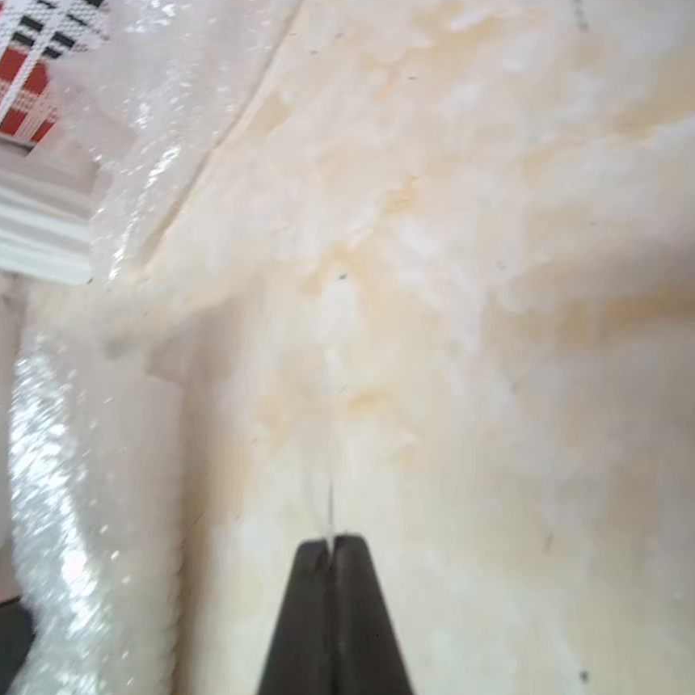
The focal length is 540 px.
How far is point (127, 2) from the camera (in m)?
0.426
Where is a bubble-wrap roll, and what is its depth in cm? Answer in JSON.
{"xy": [92, 421], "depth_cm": 22.0}
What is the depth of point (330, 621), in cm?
7.4
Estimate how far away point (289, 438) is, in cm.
23.4
